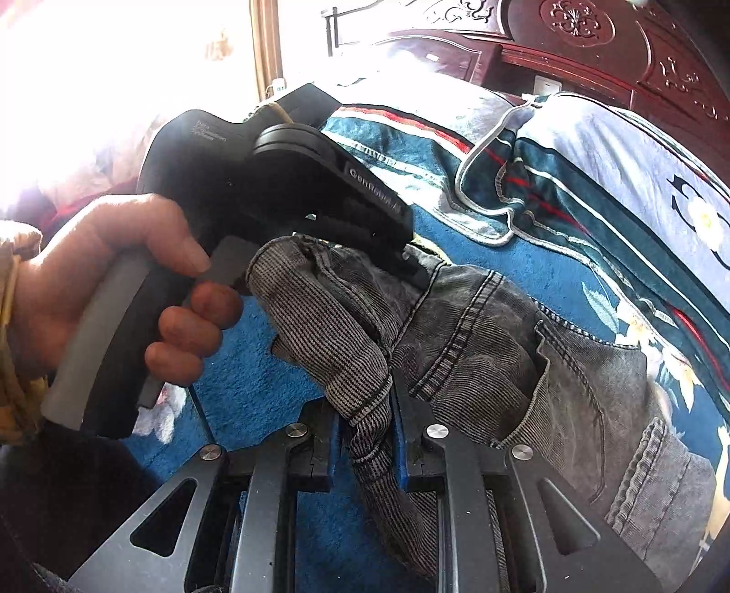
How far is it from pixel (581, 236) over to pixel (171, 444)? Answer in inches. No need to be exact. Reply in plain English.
It's about 18 in.

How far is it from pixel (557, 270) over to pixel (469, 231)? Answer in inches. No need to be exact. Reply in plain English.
It's about 4 in.

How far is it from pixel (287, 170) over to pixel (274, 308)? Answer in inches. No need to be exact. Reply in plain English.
It's about 2 in.

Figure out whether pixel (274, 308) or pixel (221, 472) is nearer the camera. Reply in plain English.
It looks like pixel (221, 472) is nearer.

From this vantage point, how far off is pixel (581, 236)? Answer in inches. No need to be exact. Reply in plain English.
Roughly 11 in.

